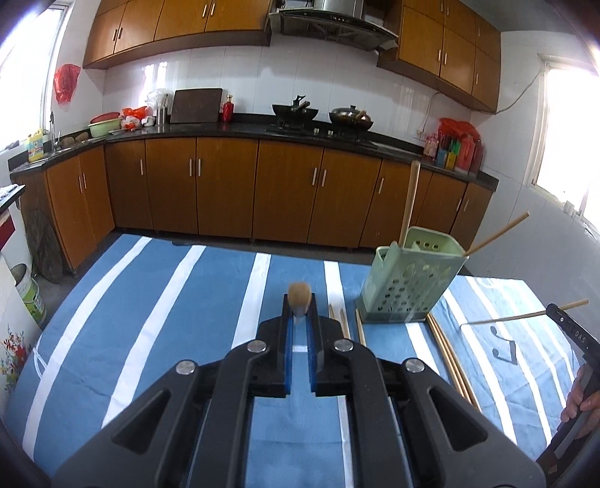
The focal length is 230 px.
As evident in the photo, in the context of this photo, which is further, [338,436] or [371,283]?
[371,283]

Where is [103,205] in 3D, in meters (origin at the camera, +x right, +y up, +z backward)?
(-1.458, 0.298, -1.238)

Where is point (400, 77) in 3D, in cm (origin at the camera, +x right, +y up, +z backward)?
(88.5, 146.2, -147.4)

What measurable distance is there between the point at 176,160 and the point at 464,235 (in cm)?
233.3

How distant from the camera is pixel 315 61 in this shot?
141.3cm

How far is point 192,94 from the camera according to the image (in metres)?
1.425

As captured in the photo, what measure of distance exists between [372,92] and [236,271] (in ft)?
6.278

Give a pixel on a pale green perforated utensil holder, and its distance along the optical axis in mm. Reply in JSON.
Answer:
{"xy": [405, 289], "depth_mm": 303}

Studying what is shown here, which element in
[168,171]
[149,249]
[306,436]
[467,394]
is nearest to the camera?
[306,436]

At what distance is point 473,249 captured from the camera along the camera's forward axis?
0.259 m

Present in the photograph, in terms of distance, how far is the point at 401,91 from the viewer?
1.547 meters

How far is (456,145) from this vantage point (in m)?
1.587

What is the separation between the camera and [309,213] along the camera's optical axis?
4.961 feet

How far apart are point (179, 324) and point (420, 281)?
0.348 m

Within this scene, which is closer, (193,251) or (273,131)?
(193,251)

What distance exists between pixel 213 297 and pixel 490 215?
7.178 ft

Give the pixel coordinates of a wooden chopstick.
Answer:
[299,295]

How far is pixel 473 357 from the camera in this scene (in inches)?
11.02

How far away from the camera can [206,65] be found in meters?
1.348
